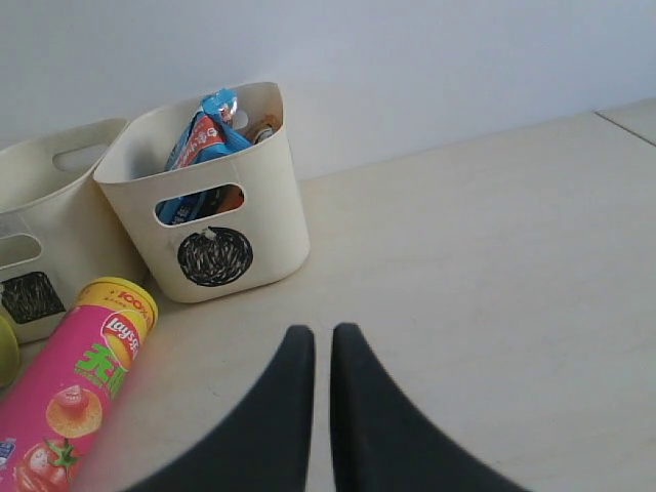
The image puts point (616, 88) at a depth of 25.8 in.
Between point (99, 387) and point (486, 123), the lens is nearest to point (99, 387).
Point (634, 399) sits 11.9 in from the camera.
From the lens, point (88, 180) is about 18.1 in away.
